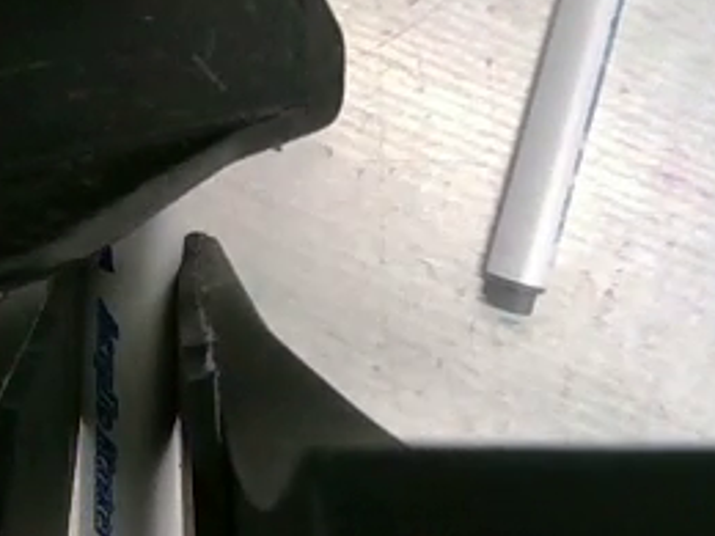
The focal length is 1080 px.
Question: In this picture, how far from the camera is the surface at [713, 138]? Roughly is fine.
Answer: Depth: 25cm.

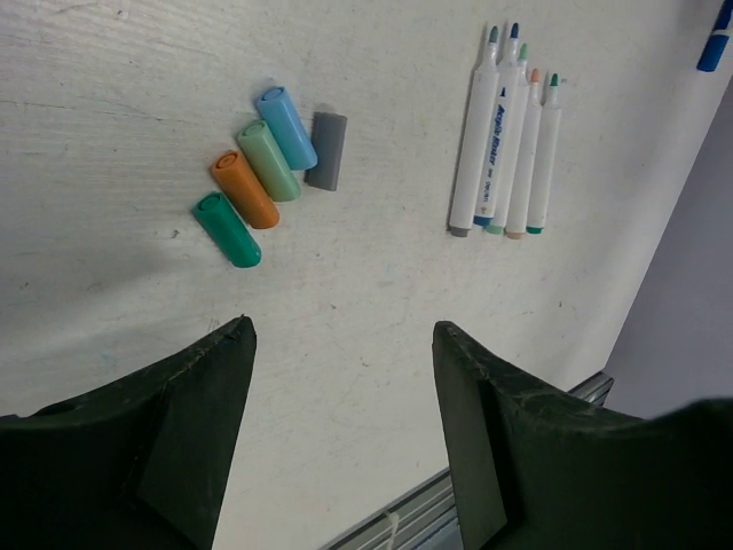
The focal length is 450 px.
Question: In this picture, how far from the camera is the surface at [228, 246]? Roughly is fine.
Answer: Depth: 17cm.

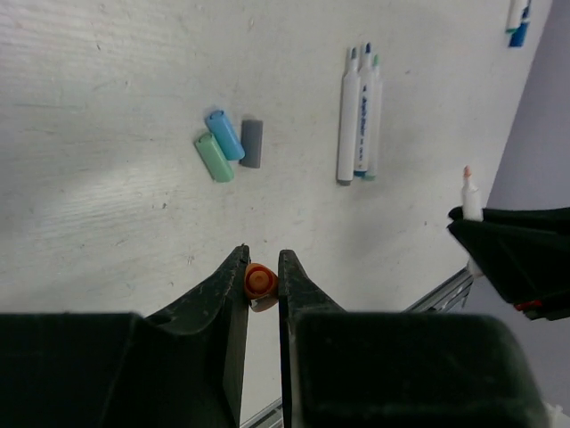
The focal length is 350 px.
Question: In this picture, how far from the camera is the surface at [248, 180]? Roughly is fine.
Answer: Depth: 25cm.

